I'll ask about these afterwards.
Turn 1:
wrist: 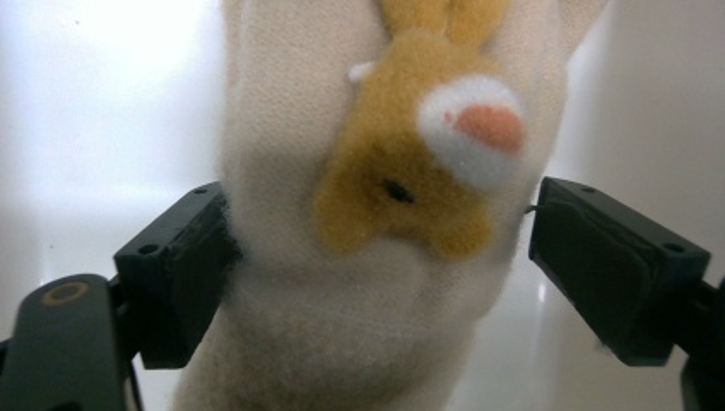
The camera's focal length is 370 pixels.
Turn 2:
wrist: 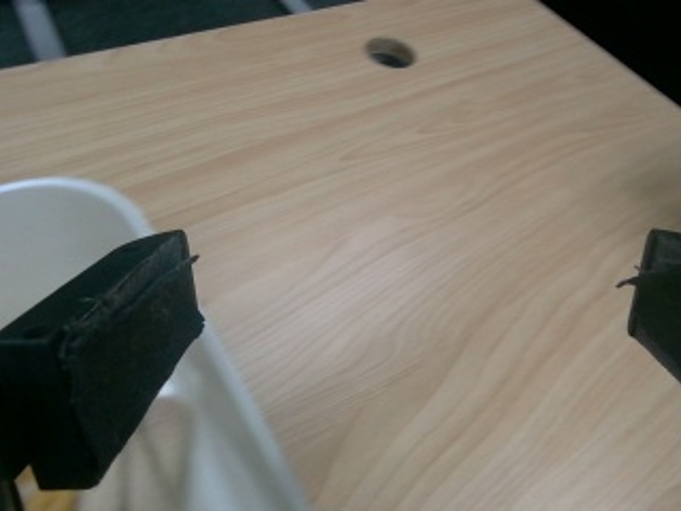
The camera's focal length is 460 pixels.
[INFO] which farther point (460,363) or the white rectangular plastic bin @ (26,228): Point (460,363)
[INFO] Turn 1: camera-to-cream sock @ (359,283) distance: 3 in
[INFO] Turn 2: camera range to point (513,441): 10 in
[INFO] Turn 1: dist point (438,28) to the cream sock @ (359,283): 2 in
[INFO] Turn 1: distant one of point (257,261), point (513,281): Point (513,281)
